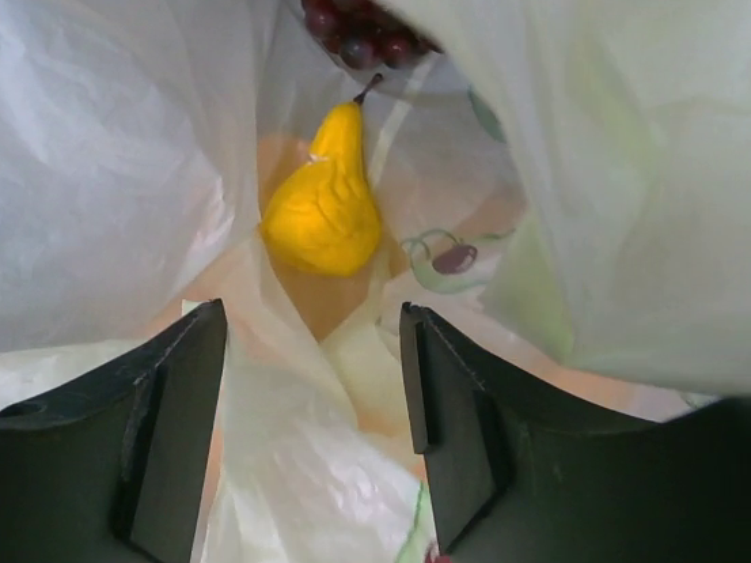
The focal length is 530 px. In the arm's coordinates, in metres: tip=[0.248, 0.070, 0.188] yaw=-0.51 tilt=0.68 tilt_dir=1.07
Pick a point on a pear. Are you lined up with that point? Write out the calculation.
Pear: pixel (322, 214)
Spot straight below the gripper: (319, 245)
Error right in the image: about 0.002 m
Error up in the image: about 0.016 m
Image right, in the arm's axes = (cos(yaw), sin(yaw)) = (cos(-0.51), sin(-0.51)) = (0.873, -0.488)
Image up, in the arm's axes = (-sin(yaw), cos(yaw)) = (0.488, 0.873)
Move = error right * image right + error up * image up = 0.002 * (0.873, -0.488) + 0.016 * (0.488, 0.873) = (0.010, 0.013) m
Goal = tip + move = (0.248, 0.070) + (0.010, 0.013) = (0.258, 0.083) m
Distance to move = sqrt(0.010^2 + 0.013^2) = 0.016 m
Lined up (within 0.02 m)? 0.016 < 0.02, so yes
